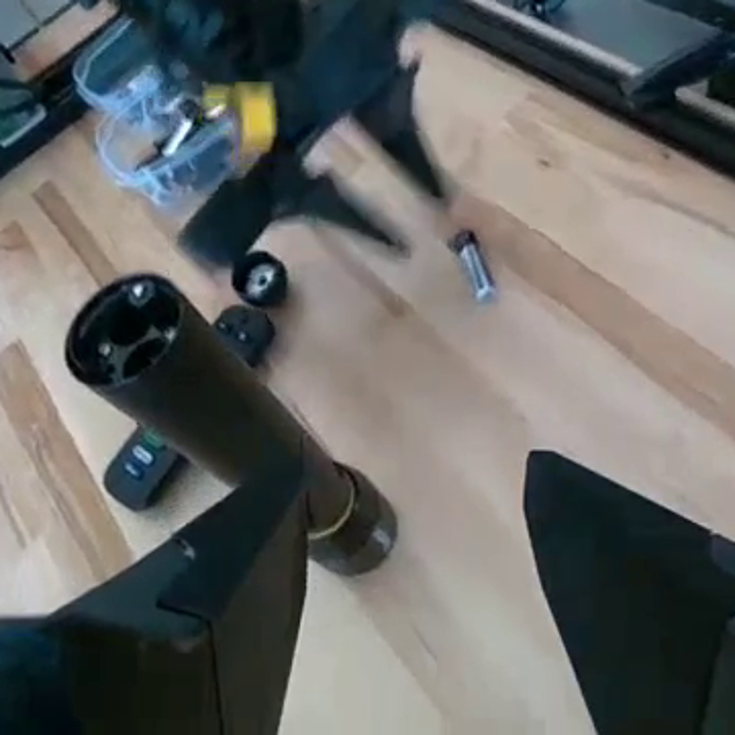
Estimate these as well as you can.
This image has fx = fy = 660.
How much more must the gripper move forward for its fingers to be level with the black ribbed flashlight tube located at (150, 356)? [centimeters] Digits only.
7.1
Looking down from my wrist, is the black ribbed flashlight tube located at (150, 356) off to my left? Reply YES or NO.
YES
